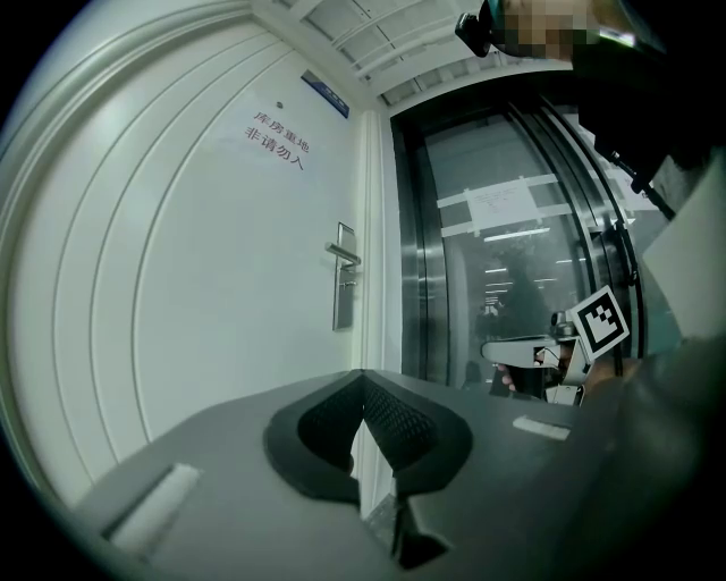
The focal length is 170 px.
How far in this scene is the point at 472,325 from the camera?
26.75 inches

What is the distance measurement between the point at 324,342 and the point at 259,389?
0.20 meters

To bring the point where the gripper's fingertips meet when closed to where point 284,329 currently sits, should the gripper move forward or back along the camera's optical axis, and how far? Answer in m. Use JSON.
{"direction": "forward", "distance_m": 0.246}

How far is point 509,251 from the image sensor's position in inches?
24.23

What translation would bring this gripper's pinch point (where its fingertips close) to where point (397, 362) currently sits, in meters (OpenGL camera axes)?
(0.139, -0.267, -0.569)

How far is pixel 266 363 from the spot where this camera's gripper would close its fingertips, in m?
0.31

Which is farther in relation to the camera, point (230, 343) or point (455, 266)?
point (455, 266)

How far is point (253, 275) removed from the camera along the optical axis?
31.2 cm

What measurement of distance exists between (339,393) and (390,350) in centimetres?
59.9

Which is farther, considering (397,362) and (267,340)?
(397,362)

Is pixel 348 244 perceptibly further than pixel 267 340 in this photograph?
Yes

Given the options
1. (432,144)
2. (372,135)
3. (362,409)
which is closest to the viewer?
(362,409)

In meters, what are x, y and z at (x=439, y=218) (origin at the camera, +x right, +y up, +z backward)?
(0.413, 0.369, -0.839)

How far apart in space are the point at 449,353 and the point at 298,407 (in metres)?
0.82

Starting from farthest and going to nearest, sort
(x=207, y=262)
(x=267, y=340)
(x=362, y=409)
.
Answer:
1. (x=267, y=340)
2. (x=207, y=262)
3. (x=362, y=409)

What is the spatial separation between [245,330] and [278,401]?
0.962 feet

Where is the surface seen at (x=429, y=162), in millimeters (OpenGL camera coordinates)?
(428, 800, -917)

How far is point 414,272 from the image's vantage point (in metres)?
0.76

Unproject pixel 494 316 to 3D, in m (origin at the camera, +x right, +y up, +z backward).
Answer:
(0.567, -0.126, -0.628)

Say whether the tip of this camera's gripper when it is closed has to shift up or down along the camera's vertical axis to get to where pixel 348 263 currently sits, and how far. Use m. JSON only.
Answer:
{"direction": "up", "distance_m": 0.124}

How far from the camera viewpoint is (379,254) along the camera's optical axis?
60.3 cm

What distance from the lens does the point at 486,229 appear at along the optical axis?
0.69 meters

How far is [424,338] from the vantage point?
0.78 metres

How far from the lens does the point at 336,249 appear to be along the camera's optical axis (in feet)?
1.37

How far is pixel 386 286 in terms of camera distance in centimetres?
63.5

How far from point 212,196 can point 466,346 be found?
0.98 meters

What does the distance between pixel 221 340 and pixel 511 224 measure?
108.5 cm
